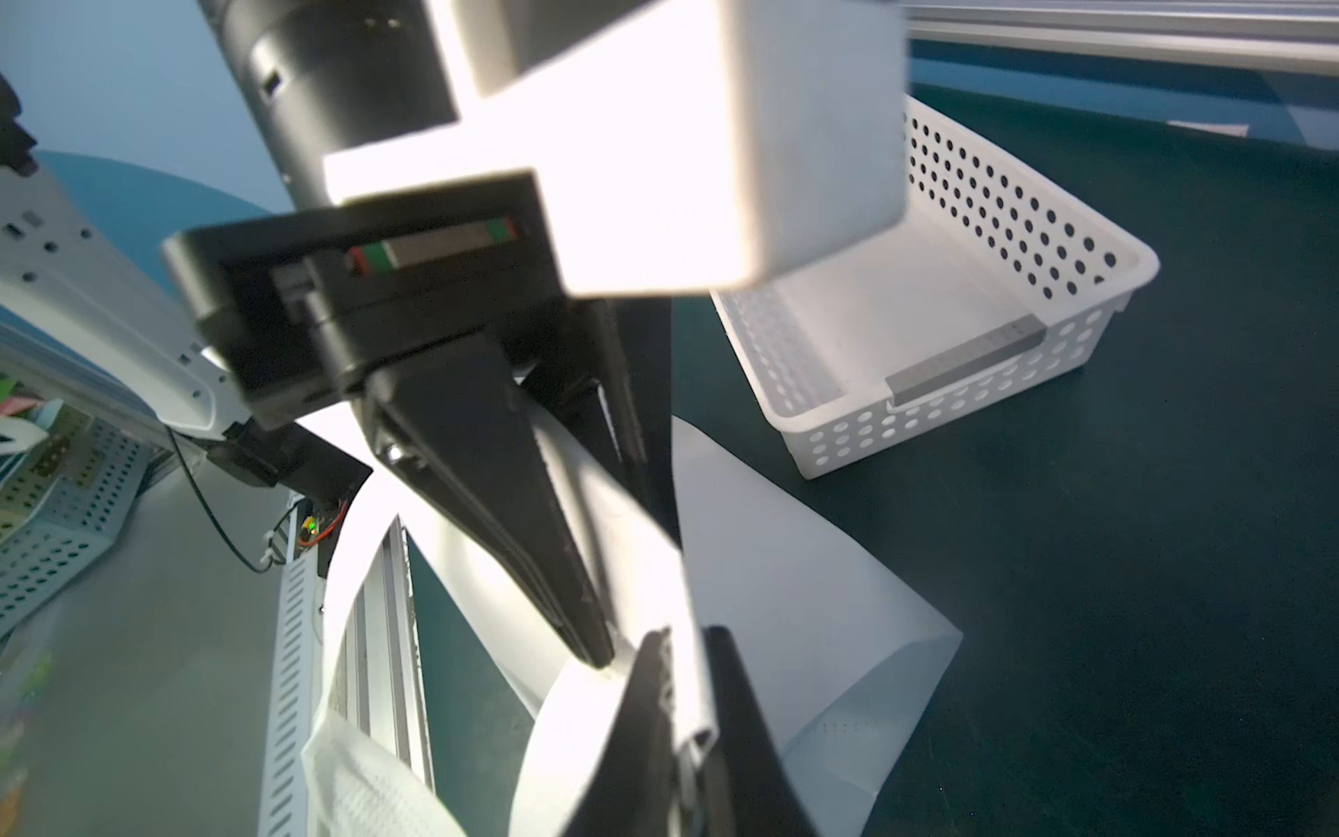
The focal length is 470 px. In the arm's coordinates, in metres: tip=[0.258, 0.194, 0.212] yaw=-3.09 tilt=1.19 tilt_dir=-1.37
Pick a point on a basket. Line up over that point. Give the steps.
Basket: pixel (964, 306)
Where the gripper would land: (803, 763)
Gap right in the picture ~ 0.168 m
Gap up in the picture ~ 0.261 m
Picture right, in the arm's axes = (cos(yaw), sin(yaw)) = (cos(-3.09), sin(-3.09)) = (-0.999, -0.052)
Picture up, in the arm's axes = (-sin(yaw), cos(yaw)) = (0.052, -0.999)
Move = gap right * picture right + gap up * picture up = 0.168 * (-0.999, -0.052) + 0.261 * (0.052, -0.999) = (-0.154, -0.269) m
New position = tip + move = (0.258, 0.194) + (-0.154, -0.269) = (0.104, -0.075) m
Distance to move = sqrt((-0.154)**2 + (-0.269)**2) = 0.310 m
Already lined up (within 0.02 m)? 0.310 >= 0.02, so no
